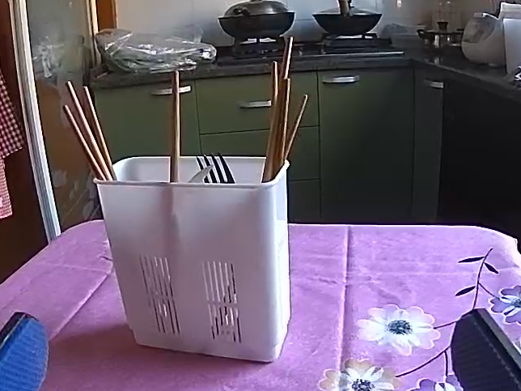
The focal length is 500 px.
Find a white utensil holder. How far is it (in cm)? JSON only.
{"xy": [200, 256], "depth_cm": 36.5}
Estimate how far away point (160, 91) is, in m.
1.878
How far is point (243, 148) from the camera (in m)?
1.965
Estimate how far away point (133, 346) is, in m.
0.422
